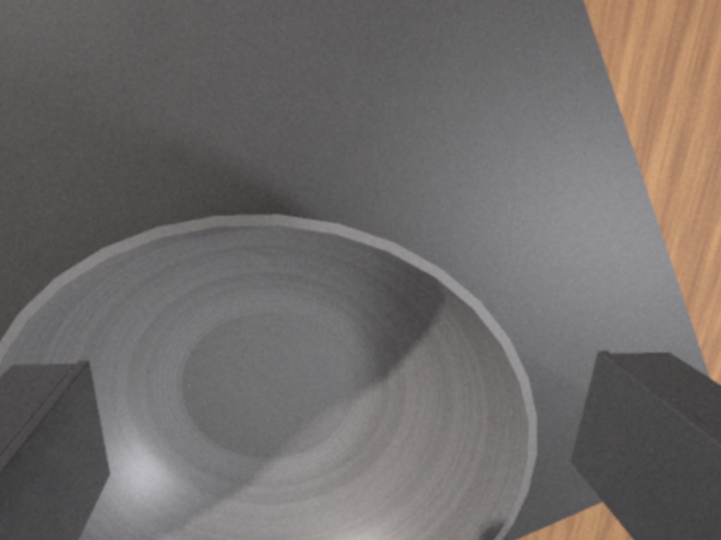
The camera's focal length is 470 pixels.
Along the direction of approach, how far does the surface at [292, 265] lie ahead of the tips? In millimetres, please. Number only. 102
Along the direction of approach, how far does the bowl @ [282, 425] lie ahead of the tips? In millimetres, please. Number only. 117
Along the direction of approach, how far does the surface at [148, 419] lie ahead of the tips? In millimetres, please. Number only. 113
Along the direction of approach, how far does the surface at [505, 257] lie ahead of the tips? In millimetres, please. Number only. 118
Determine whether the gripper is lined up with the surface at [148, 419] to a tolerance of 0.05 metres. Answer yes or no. No
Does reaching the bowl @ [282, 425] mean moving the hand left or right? left
